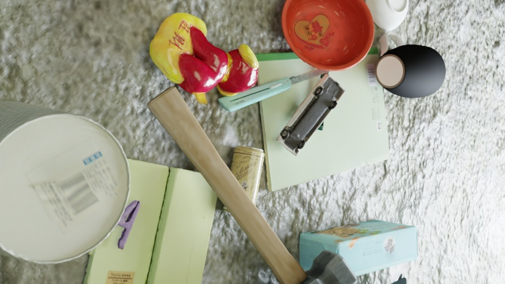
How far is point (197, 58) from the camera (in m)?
0.576
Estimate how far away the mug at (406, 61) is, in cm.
83.4
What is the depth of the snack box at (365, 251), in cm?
75.3
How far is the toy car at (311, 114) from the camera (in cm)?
71.2
